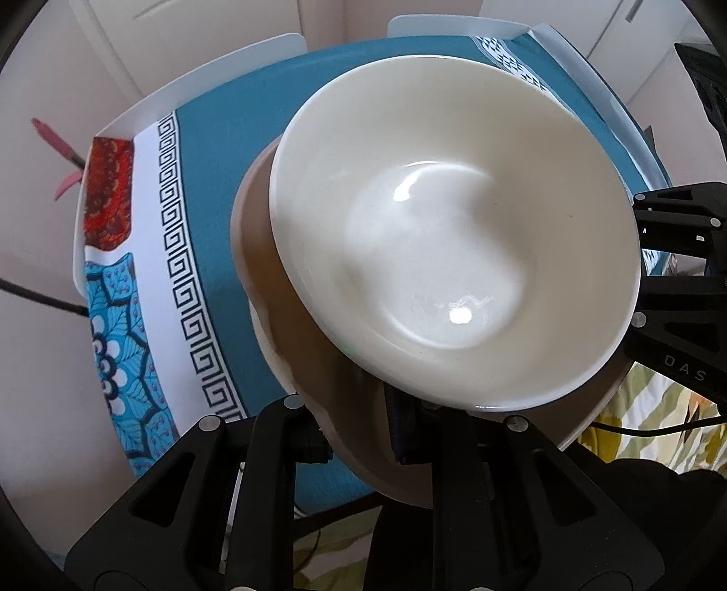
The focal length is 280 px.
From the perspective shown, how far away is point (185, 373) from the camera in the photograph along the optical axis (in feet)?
0.55

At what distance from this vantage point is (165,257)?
0.621 feet

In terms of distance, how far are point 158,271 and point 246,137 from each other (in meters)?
0.14

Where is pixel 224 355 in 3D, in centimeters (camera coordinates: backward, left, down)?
(-17.3, 9.4, 4.9)

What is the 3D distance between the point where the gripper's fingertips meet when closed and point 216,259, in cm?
13.4

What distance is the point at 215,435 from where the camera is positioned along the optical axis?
63 mm

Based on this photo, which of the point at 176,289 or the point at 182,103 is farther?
the point at 182,103

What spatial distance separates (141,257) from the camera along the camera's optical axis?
188 mm

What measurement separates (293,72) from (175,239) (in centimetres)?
22.2

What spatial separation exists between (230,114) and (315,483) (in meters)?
0.33

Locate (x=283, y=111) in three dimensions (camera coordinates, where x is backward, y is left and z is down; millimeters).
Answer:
(-228, 74, -169)

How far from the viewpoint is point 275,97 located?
23.3 centimetres

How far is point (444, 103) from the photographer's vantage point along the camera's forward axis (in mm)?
109

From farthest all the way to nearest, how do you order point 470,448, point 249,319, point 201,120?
point 201,120 > point 249,319 > point 470,448

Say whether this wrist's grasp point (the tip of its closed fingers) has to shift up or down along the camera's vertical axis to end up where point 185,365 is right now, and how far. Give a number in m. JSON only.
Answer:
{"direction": "down", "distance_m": 0.025}

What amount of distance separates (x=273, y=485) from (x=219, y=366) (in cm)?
14.7

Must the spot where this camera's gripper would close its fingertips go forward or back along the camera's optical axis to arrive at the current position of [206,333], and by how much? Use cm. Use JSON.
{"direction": "forward", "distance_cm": 4.6}

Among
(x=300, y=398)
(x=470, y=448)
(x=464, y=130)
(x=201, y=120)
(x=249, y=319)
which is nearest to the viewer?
(x=470, y=448)

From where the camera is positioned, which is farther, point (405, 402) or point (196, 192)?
point (196, 192)

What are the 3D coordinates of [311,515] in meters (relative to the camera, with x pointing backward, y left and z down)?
(-0.143, 0.034, 0.162)

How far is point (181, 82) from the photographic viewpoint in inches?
7.87

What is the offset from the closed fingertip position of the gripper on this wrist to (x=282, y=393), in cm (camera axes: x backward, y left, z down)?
(-3.8, 5.1, 3.7)

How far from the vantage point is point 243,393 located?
0.549 ft

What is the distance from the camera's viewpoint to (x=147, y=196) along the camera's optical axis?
203 millimetres

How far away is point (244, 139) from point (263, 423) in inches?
9.59

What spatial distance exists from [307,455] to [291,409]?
0.01m
